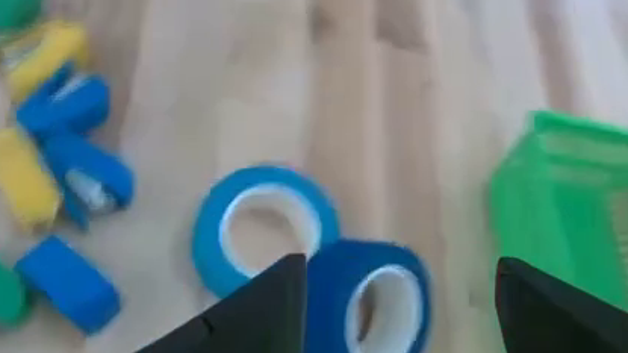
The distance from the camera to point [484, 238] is 27.4 centimeters.
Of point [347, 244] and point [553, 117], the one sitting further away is point [553, 117].
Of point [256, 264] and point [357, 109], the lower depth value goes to point [256, 264].
